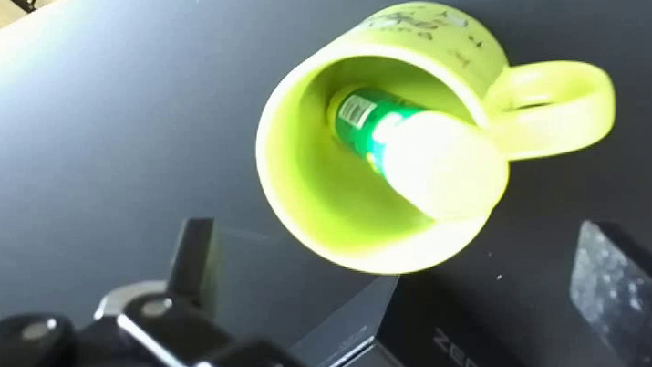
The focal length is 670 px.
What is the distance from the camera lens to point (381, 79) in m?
0.29

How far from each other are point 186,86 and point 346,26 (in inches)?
3.76

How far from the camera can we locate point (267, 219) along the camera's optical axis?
1.222 ft

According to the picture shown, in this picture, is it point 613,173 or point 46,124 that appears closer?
point 613,173

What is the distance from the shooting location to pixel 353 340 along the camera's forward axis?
0.31 meters

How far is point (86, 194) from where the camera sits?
407 mm

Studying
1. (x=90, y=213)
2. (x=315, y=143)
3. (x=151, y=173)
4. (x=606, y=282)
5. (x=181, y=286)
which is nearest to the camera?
(x=181, y=286)

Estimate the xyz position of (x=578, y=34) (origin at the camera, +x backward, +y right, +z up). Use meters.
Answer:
(-0.290, 0.106, 0.063)

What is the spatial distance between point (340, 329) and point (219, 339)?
24.4 centimetres

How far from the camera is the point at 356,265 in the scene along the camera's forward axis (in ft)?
0.83

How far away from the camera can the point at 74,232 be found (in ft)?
1.39

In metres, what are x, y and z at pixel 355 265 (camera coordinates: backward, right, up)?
(-0.253, 0.011, -0.031)

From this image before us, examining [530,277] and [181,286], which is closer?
[181,286]

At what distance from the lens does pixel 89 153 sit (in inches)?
15.55

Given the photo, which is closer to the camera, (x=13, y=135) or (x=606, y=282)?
(x=606, y=282)

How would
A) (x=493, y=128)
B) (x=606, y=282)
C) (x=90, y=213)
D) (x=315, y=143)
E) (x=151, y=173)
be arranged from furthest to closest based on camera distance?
(x=90, y=213)
(x=151, y=173)
(x=315, y=143)
(x=493, y=128)
(x=606, y=282)

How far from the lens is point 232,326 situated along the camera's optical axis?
0.41 m

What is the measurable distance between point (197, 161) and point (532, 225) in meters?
0.18

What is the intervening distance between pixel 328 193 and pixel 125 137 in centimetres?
16.6

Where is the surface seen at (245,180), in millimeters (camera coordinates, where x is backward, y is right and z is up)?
(-367, -45, 2)

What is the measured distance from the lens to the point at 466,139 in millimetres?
211

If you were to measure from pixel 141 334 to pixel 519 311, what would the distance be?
277 mm

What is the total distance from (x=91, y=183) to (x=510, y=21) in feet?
0.85
